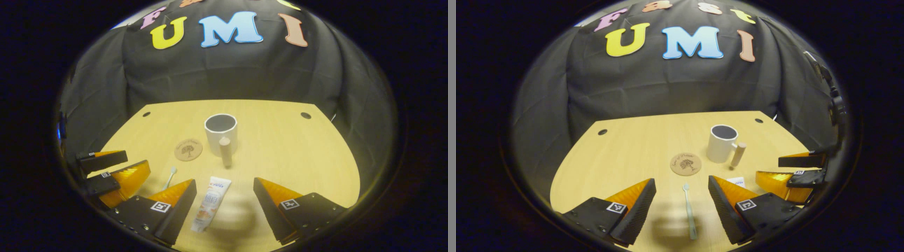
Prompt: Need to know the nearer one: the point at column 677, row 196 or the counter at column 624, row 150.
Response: Looks like the point at column 677, row 196.

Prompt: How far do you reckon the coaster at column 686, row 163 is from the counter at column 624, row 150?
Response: They're about 0.232 meters apart.

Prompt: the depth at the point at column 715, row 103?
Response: I'd estimate 0.739 meters.

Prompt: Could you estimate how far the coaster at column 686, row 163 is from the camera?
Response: Looks like 0.325 meters.

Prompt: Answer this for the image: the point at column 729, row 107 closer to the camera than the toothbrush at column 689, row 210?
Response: No

